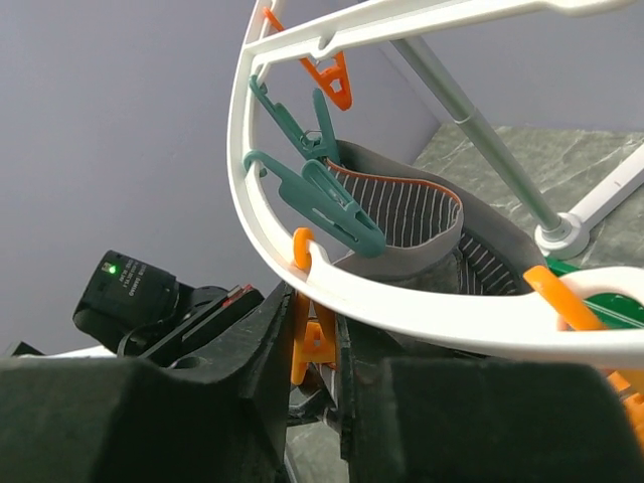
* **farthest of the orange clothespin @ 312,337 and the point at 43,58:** The point at 43,58.
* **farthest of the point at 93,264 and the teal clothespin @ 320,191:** The point at 93,264.
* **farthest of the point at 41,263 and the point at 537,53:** The point at 41,263.
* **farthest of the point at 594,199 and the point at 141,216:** The point at 141,216.
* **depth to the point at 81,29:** 62.2 centimetres.
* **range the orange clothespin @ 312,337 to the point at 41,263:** 74.3 centimetres.
